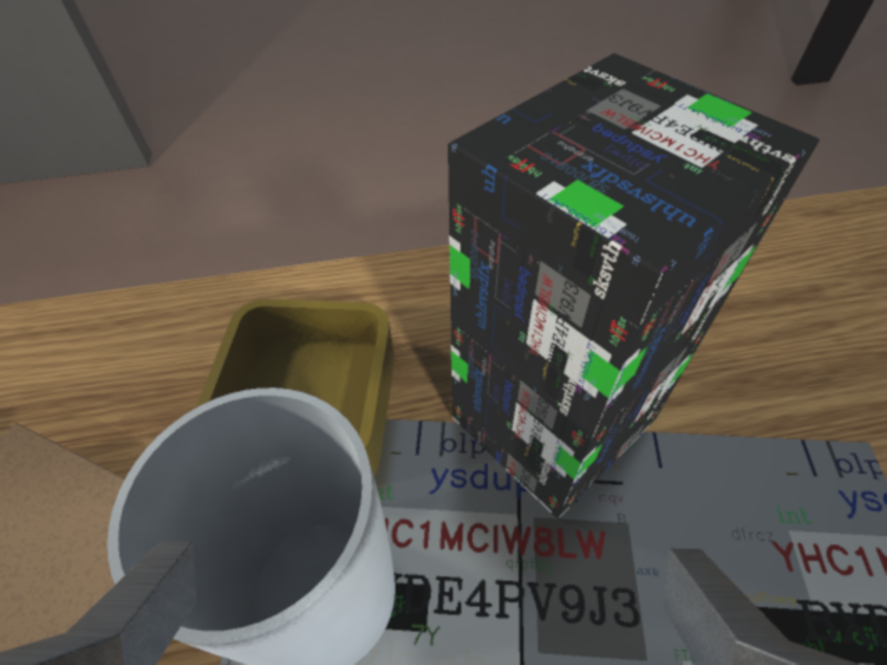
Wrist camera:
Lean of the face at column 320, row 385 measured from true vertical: 90°
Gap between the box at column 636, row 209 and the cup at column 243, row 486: 0.070m
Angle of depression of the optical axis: 52°
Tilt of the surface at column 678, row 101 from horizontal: 0°
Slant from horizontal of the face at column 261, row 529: 87°
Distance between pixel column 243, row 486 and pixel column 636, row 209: 0.182m
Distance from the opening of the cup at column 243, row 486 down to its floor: 0.119m
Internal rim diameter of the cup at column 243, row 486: 0.071m
